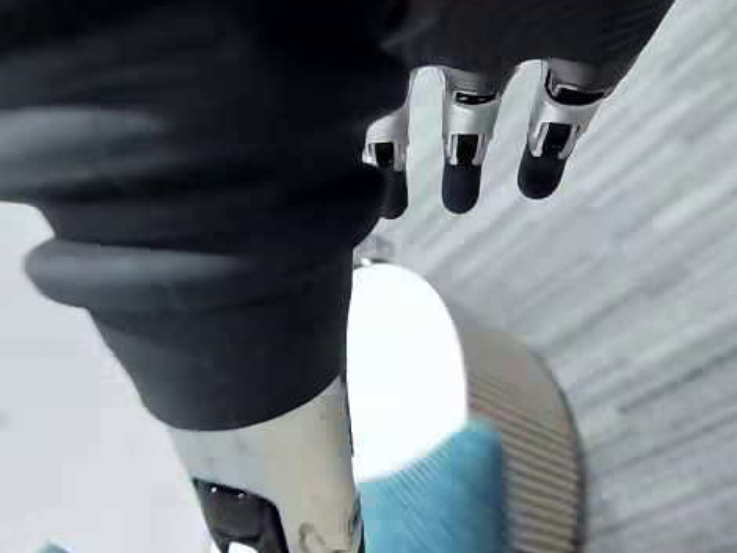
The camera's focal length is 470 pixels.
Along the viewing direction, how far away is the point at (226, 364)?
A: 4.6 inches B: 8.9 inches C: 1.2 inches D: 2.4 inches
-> D
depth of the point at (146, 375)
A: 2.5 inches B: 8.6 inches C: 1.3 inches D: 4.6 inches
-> A
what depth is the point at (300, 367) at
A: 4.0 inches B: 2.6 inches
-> B
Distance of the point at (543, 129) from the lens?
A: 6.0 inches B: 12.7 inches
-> A
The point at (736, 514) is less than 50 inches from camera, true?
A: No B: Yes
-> B
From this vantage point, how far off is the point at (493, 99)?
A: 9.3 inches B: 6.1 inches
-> B
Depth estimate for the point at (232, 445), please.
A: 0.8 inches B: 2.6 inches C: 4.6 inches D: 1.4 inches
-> B
